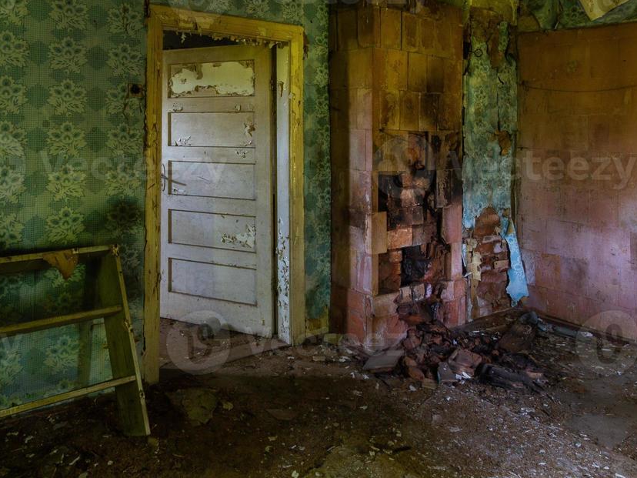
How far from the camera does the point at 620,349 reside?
3.74m

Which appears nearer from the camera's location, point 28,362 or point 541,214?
point 28,362

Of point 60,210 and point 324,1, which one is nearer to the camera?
point 60,210

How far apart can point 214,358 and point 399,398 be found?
1082mm

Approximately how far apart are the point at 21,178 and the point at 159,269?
832 millimetres

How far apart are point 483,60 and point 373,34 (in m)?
1.18

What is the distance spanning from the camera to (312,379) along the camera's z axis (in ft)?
10.2

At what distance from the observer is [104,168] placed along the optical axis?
2.55m

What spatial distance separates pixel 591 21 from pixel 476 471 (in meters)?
3.03

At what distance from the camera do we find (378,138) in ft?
10.9

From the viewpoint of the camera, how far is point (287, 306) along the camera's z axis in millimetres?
3477

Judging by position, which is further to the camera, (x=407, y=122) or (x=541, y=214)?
(x=541, y=214)

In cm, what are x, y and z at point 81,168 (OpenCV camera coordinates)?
(-114, -34, 248)

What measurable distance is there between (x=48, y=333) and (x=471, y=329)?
2.76 m

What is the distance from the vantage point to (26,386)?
246 cm

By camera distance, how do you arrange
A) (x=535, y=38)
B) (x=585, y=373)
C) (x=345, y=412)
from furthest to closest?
(x=535, y=38), (x=585, y=373), (x=345, y=412)

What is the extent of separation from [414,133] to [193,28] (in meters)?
1.55

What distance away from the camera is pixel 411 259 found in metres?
3.72

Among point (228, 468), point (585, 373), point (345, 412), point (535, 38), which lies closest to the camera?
point (228, 468)

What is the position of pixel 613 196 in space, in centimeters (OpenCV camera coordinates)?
(191, -30, 383)

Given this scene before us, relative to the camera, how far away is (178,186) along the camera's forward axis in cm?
370

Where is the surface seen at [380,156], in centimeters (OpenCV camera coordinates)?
(36, -51, 337)

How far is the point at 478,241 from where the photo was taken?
4.16 meters
